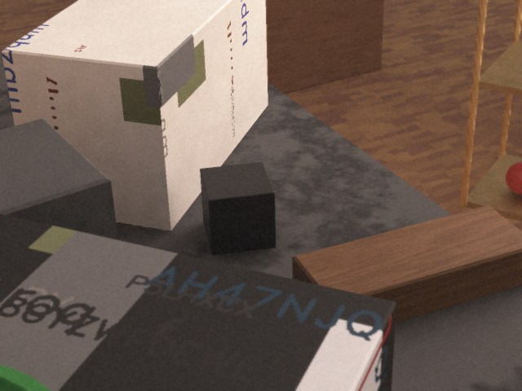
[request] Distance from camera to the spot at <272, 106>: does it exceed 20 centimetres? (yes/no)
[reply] yes
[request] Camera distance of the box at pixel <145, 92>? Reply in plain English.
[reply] Approximately 36.1 centimetres.
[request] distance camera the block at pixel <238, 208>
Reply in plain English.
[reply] Roughly 36.6 centimetres.
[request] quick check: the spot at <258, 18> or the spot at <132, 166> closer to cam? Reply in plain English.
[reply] The spot at <132, 166> is closer.
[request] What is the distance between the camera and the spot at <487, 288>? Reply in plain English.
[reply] Around 34.5 centimetres.
